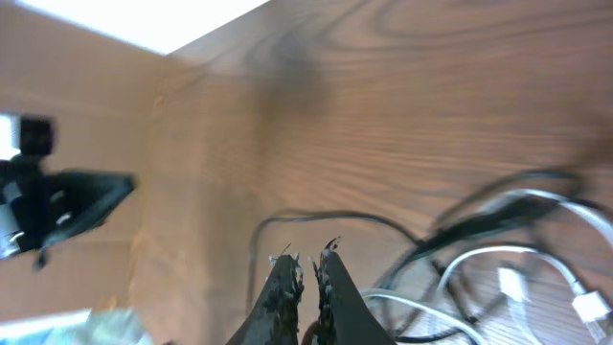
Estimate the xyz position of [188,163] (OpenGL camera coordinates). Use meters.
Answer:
(-0.276, 0.018, -0.742)

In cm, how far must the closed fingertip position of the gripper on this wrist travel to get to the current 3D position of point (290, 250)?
35.5

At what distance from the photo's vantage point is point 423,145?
1.021 ft

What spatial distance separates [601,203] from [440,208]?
4.41 inches

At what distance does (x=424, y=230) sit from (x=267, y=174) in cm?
27.2

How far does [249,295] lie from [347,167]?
10.94 inches

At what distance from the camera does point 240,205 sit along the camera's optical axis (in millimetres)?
552

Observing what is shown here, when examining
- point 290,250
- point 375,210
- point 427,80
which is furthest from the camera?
point 290,250

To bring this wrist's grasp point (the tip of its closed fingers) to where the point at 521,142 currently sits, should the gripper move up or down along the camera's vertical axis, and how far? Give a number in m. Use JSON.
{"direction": "up", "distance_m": 0.058}

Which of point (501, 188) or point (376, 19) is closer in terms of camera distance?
point (501, 188)

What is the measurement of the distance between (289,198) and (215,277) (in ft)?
0.850

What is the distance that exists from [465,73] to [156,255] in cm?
83.9

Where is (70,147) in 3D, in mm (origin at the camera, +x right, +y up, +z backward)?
(-645, 66, -851)

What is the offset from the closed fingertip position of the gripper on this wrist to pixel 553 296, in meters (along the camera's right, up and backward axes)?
(0.183, -0.057, -0.130)

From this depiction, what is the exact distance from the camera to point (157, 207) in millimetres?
871

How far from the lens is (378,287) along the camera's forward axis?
332 mm

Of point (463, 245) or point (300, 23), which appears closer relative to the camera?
point (463, 245)

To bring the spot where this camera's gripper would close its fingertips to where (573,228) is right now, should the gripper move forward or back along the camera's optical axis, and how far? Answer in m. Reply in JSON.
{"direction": "forward", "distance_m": 0.126}

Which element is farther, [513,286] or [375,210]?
[375,210]

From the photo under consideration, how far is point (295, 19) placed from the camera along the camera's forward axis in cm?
49.1

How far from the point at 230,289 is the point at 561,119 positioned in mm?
518

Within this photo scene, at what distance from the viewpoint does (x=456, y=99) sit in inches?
11.51

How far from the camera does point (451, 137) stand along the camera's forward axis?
29.2cm

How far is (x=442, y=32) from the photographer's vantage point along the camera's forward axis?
1.014ft

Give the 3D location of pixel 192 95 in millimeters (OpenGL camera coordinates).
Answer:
(-274, 187, -767)

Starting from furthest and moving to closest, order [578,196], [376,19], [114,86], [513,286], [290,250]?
[114,86] → [290,250] → [376,19] → [513,286] → [578,196]

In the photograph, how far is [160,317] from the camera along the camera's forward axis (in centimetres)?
77.4
